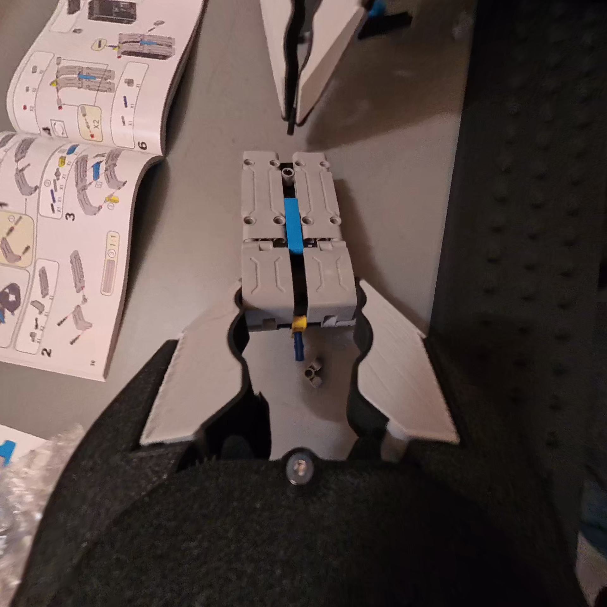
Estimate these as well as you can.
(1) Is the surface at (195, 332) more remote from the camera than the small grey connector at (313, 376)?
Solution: no
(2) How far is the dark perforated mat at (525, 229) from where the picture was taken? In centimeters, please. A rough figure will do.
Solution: 17
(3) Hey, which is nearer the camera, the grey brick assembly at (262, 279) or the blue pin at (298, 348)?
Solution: grey brick assembly
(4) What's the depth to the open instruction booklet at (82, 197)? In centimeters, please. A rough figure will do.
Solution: 19
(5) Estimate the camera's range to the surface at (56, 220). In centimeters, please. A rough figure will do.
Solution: 19
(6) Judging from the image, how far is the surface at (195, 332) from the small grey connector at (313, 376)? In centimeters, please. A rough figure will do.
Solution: 11
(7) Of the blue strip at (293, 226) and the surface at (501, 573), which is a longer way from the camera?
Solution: blue strip at (293, 226)
